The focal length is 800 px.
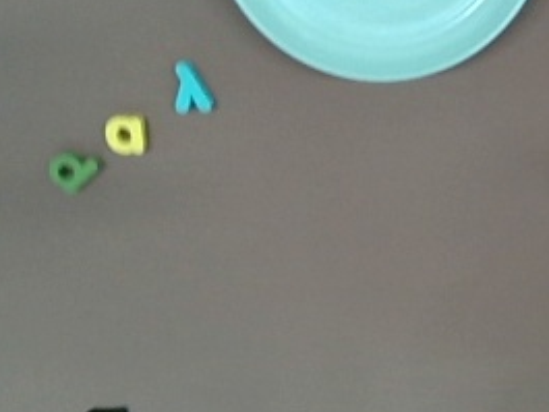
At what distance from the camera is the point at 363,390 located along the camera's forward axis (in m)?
0.620

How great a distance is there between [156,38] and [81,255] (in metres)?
0.176

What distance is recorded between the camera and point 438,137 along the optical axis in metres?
0.521

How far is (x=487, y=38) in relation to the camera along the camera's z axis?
1.515 feet

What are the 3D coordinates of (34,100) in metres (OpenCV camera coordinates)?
(-0.157, -0.072, 0.567)

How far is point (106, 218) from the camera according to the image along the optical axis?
1.956 feet

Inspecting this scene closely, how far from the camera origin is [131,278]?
0.614 meters

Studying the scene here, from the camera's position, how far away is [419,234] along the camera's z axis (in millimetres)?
554

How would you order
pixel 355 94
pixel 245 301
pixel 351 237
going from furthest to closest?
pixel 245 301, pixel 351 237, pixel 355 94

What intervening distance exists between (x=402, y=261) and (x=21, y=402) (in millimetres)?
326

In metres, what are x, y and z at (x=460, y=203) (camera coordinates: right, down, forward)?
(0.127, -0.001, 0.538)

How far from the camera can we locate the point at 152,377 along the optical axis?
0.651 meters

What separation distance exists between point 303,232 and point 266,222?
0.027 m

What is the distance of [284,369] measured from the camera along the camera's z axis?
62.5cm

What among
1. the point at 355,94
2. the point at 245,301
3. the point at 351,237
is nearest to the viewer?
the point at 355,94

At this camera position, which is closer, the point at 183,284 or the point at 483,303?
the point at 483,303

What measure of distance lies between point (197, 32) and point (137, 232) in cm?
15.6

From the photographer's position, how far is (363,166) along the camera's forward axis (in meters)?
0.541

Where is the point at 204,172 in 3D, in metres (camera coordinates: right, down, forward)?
(-0.046, -0.023, 0.566)

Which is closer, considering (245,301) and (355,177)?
(355,177)

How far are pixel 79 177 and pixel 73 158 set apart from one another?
13mm

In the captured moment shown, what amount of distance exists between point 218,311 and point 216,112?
15.5cm
